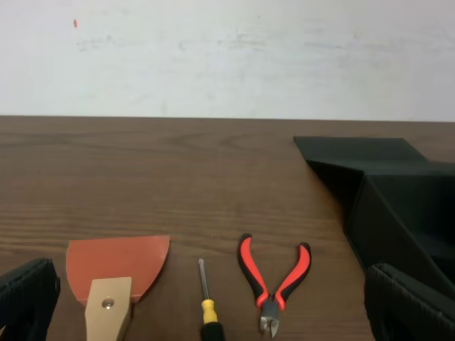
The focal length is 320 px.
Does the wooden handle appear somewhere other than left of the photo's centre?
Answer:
No
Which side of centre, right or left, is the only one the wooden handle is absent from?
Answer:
Right
